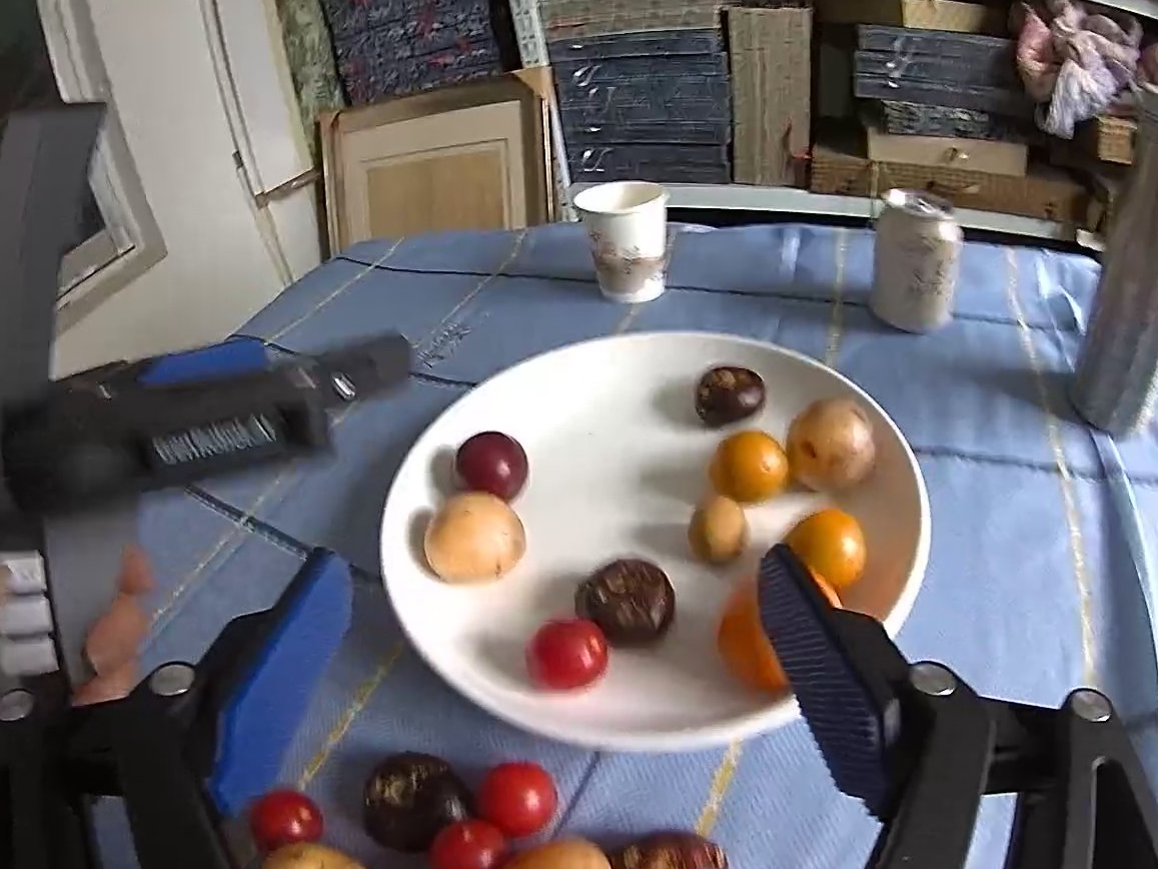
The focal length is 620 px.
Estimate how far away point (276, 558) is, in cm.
32.4
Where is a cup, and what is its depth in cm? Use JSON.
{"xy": [626, 240], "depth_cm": 45.9}
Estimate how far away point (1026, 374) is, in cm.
33.4
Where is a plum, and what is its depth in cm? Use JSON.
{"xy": [490, 463], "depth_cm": 30.3}
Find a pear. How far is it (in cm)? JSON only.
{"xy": [473, 536], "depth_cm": 27.0}
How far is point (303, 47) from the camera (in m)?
1.38
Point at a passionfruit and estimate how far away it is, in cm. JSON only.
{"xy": [731, 395], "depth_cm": 33.2}
